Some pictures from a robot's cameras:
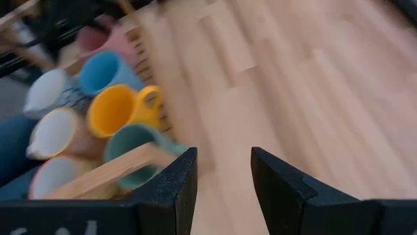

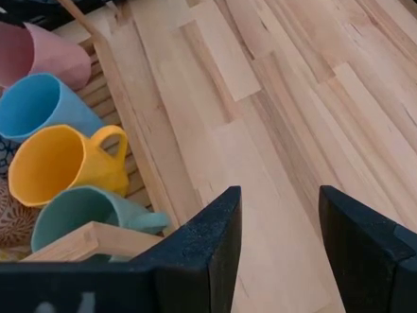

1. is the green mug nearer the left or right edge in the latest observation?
Left.
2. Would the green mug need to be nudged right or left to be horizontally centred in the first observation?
Right.
